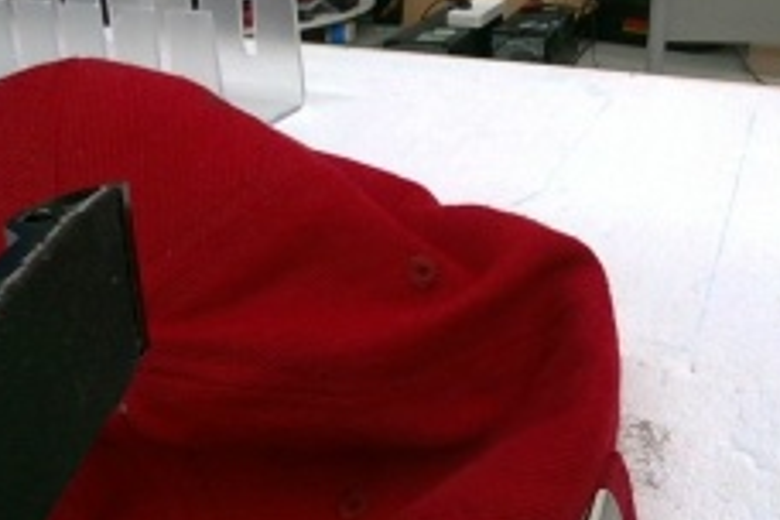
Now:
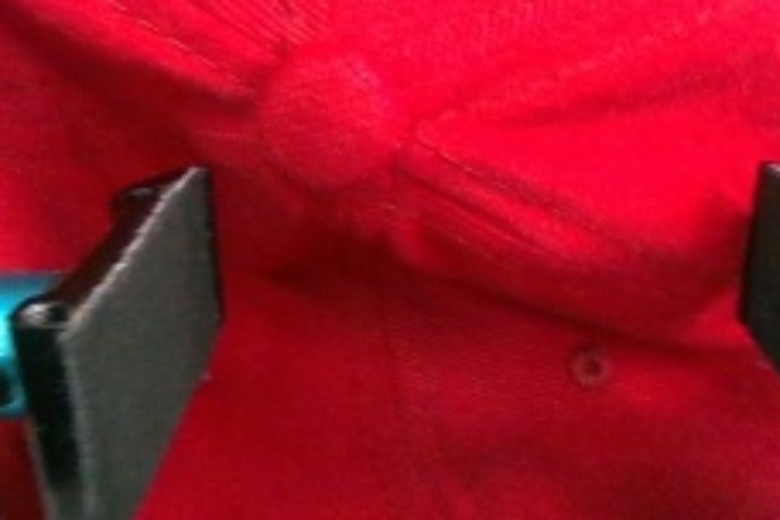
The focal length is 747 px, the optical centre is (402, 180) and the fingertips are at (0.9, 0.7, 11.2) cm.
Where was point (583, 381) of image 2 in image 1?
[346, 516]
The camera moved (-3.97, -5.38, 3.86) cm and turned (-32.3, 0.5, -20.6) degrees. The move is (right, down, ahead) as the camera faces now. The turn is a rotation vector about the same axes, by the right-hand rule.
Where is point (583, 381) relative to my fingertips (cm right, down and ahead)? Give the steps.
Match in image 1: (346, 516)
Lens distortion: small
With the camera's turn undone = (346, 516) rotated by (32.3, -0.5, 20.6) degrees = (310, 44)
Parallax in y = 44 - 381 = -337 px
Pixels from centre = 44 - 180 = -136 px
Depth = (focal length * move down - pixels from centre * move ahead) / parallax = (747 * (-5.38) - (-136) * 3.86) / (-337) = (-4018.86 - (-524.96)) / (-337) = -3493.9 / (-337) = 10.4 cm
Right of the camera = (x - centre x) * depth / focal length = (583 - 402) * 10.4 / 747 = 2.5 cm
Down from the camera = (y - centre y) * depth / focal length = (381 - 180) * 10.4 / 747 = 2.8 cm
Offset = (right, down, depth) - fingertips = (2.5, 2.8, 10.4) - (0.9, 0.7, 11.2) = (1.6, 2.1, -0.8) cm
Between the fingers? maybe
